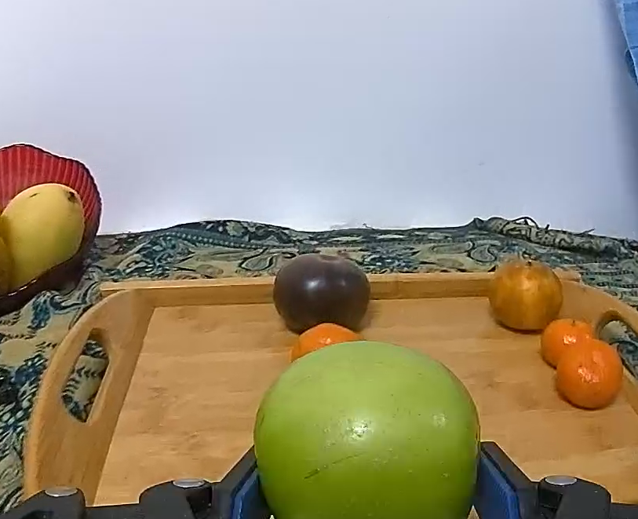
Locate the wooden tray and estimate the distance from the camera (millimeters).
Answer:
[193, 390], 331 millimeters

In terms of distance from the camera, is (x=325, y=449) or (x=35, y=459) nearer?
(x=325, y=449)

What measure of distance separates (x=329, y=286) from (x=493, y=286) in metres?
0.12

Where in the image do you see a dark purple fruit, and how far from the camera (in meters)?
(321, 290), 0.376 meters

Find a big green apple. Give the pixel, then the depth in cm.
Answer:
(366, 452), 11.2 cm

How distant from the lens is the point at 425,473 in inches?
4.40

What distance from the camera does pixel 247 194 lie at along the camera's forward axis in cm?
73.0

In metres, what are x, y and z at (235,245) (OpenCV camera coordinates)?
(-0.085, -0.015, 0.595)

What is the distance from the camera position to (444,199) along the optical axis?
2.478 ft

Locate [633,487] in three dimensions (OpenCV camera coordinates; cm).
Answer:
(14.3, 10.3, 22.5)

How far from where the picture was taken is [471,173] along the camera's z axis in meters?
0.75

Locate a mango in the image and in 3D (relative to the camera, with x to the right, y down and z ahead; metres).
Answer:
(40,233), at (-0.237, -0.026, 0.459)

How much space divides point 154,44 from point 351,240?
33.7 cm

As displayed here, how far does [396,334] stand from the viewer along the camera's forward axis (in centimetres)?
39.4

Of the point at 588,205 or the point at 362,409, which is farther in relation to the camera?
the point at 588,205

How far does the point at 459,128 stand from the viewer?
2.382 ft

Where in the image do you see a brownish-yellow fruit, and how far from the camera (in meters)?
(525, 293), 0.377 meters

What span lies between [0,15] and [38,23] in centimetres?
5.8

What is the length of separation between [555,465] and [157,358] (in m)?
0.25

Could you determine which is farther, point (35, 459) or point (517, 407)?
point (517, 407)

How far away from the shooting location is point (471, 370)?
1.150 feet

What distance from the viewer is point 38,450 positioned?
0.779ft
